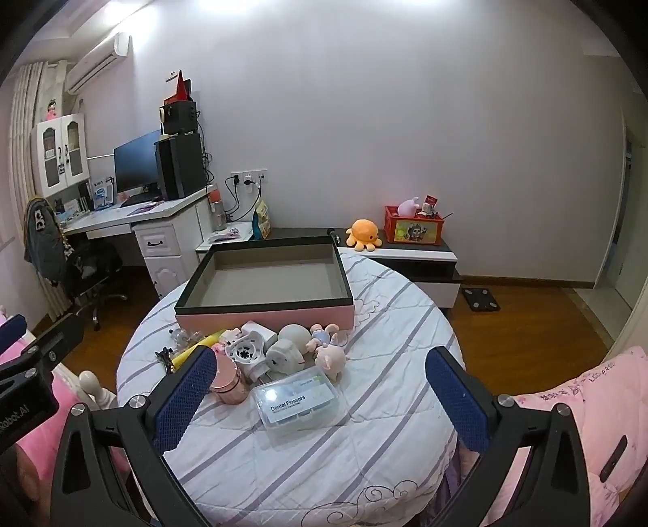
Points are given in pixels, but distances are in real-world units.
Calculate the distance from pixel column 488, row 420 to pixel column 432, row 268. About 1.38 m apart.
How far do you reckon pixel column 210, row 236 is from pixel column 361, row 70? 1.38 m or so.
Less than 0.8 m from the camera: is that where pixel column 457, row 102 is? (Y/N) N
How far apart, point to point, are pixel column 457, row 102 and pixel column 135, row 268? Roughly 2.94 m.
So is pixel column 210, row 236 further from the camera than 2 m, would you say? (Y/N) N
